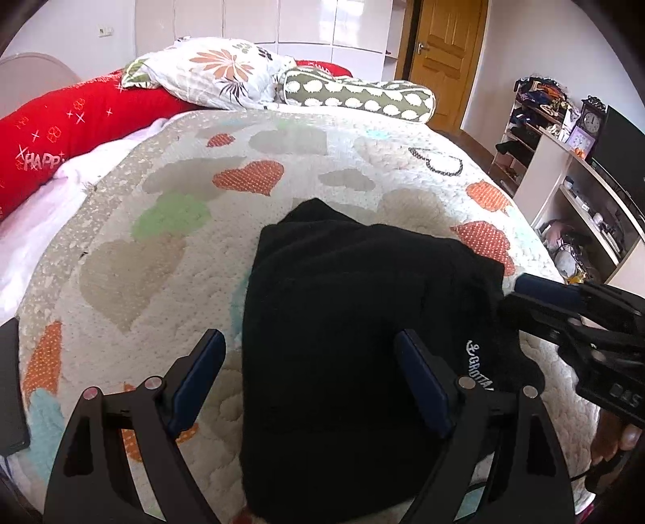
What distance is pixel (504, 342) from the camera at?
About 0.124 m
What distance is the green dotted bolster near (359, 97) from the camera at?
About 0.506 m
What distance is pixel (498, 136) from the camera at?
About 1.765 m
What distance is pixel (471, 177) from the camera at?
About 0.338 m
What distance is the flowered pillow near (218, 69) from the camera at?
About 0.442 m
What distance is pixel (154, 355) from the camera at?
About 0.139 m
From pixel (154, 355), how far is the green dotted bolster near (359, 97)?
About 0.642 m
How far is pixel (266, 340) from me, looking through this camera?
About 0.123 m
